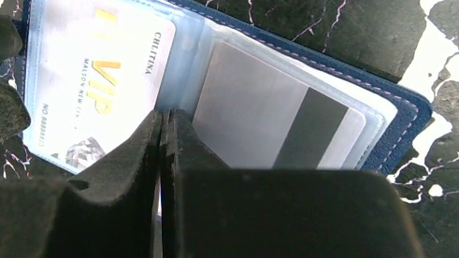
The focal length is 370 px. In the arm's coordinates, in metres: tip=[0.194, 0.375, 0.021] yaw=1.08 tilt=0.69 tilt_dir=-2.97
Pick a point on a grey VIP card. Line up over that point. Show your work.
Grey VIP card: pixel (259, 117)
Where the gripper would land: (170, 110)
Error right in the image ≈ 0.039 m
Error up in the image ≈ 0.007 m
Image right, in the arm's axes = (cos(yaw), sin(yaw)) = (cos(1.08), sin(1.08)) = (0.471, 0.882)
Image up, in the arm's axes = (-sin(yaw), cos(yaw)) = (-0.882, 0.471)
Move = error right × image right + error up × image up = 0.039 × (0.471, 0.882) + 0.007 × (-0.882, 0.471) = (0.012, 0.038) m
Goal = tip + move = (0.194, 0.375) + (0.012, 0.038) = (0.206, 0.413) m
Length of the move = √(0.012² + 0.038²) = 0.040 m
Lined up to begin with (within 0.02 m)? 0.040 ≥ 0.02, so no
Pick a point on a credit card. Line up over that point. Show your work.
Credit card: pixel (103, 48)
Where the gripper would land: (170, 110)
Error right in the image ≈ -0.024 m
Error up in the image ≈ 0.027 m
Image right, in the arm's axes = (cos(yaw), sin(yaw)) = (cos(1.08), sin(1.08)) = (0.471, 0.882)
Image up, in the arm's axes = (-sin(yaw), cos(yaw)) = (-0.882, 0.471)
Move = error right × image right + error up × image up = -0.024 × (0.471, 0.882) + 0.027 × (-0.882, 0.471) = (-0.035, -0.008) m
Goal = tip + move = (0.194, 0.375) + (-0.035, -0.008) = (0.159, 0.367) m
Length of the move = √((-0.035)² + (-0.008)²) = 0.036 m
Lined up to begin with (within 0.02 m)? 0.036 ≥ 0.02, so no
